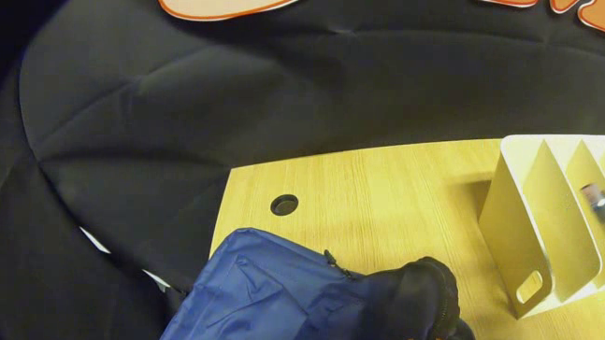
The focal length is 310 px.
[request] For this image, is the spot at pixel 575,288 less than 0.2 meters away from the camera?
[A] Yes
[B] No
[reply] B
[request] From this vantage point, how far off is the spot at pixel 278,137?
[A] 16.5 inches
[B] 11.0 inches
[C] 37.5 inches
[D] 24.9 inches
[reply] D
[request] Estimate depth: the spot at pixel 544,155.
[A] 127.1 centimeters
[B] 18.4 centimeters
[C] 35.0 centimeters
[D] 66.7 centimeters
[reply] C
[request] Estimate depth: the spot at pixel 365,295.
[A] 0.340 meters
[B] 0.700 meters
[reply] A
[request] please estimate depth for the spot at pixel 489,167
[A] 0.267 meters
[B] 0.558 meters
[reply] B
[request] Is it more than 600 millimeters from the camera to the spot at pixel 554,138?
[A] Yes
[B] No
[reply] B
